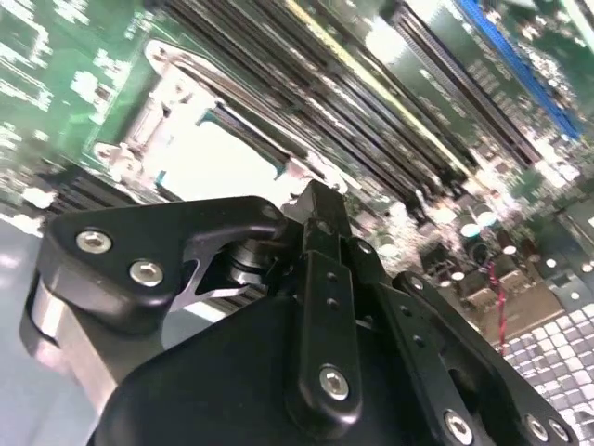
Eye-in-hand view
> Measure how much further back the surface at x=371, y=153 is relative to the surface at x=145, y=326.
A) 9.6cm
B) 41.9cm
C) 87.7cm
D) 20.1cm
A
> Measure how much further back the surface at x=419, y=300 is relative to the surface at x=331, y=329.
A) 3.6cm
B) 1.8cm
A
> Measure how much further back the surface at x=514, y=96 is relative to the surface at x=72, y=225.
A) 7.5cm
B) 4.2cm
A
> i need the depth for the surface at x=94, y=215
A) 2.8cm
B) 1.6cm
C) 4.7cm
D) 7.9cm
D
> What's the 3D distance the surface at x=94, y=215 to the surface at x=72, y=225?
0.6cm
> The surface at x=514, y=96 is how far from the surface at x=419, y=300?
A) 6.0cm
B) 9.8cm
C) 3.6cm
B
